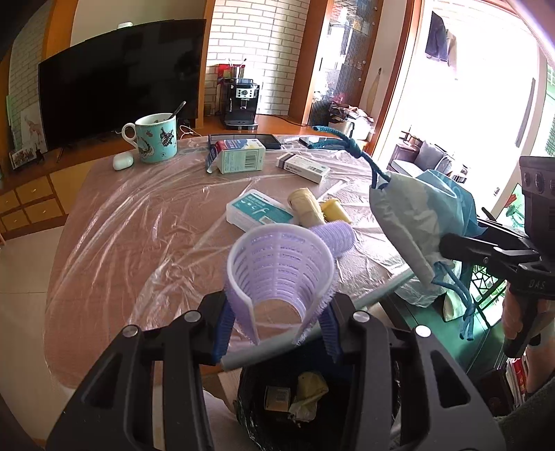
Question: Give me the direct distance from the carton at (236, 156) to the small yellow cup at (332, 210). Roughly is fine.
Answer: That's roughly 18 cm.

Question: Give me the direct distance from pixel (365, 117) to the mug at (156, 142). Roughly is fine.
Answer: That's roughly 172 cm.

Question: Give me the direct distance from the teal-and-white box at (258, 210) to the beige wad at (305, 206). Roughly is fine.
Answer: That's roughly 6 cm.

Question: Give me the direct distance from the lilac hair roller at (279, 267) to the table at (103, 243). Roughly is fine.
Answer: That's roughly 24 cm.

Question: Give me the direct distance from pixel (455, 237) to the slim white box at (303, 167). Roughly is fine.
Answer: That's roughly 30 cm.

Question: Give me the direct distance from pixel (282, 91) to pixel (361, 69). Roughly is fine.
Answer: That's roughly 77 cm.

